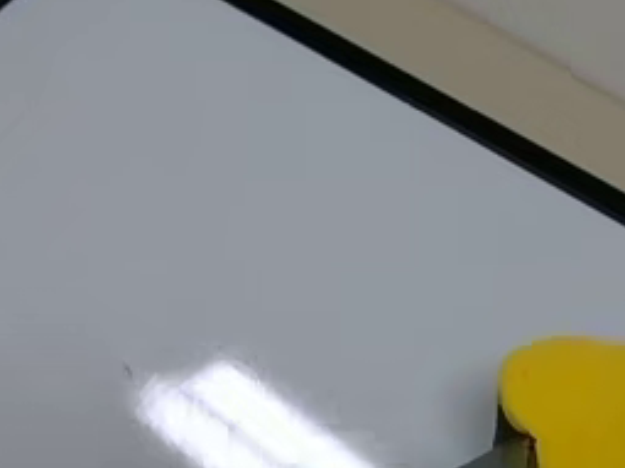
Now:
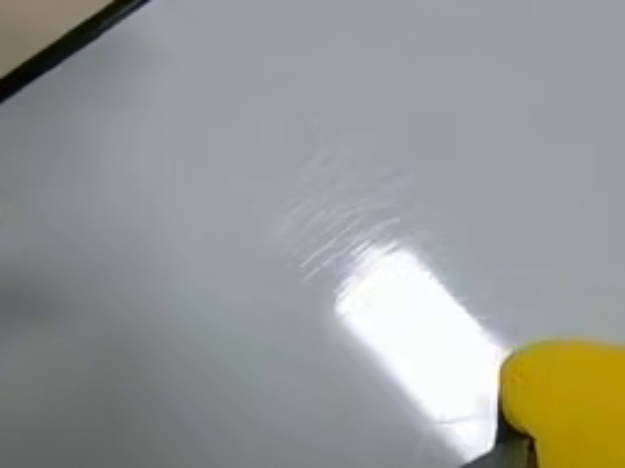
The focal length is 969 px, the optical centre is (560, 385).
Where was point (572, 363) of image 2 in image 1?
moved
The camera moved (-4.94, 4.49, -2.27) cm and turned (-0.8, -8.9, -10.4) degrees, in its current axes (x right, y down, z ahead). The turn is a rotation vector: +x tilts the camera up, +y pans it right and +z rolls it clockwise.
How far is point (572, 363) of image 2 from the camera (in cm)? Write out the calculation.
In image 1: it moved, so can't triangulate
Depth ≈ 10.5 cm
